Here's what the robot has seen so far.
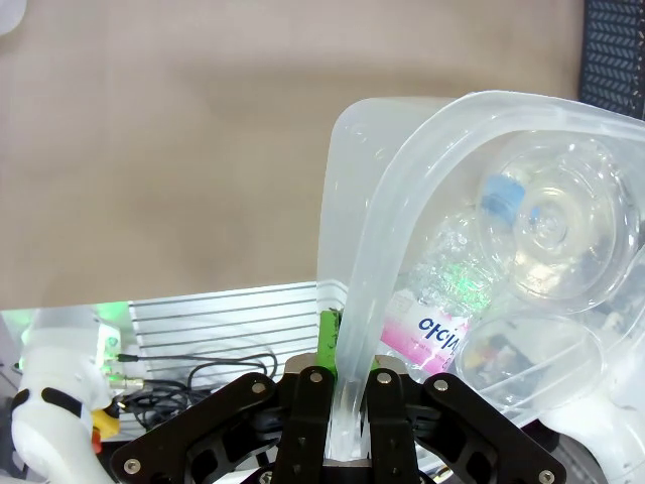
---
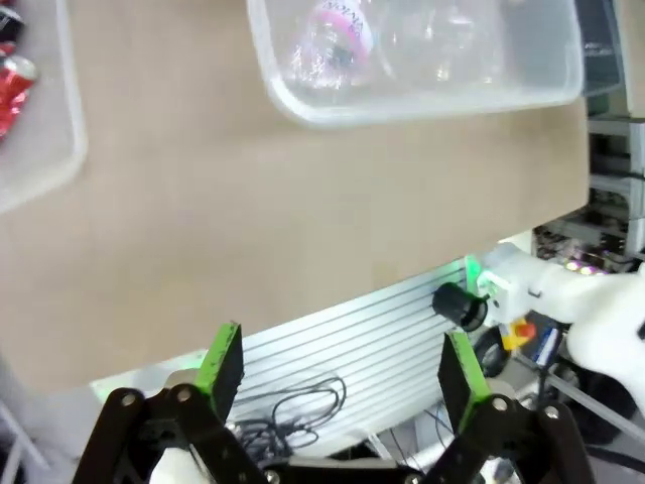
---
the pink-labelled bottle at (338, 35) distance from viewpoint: 428 mm
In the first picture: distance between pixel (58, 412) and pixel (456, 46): 620 mm
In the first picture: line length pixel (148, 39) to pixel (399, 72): 244 mm
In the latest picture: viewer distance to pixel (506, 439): 83 mm
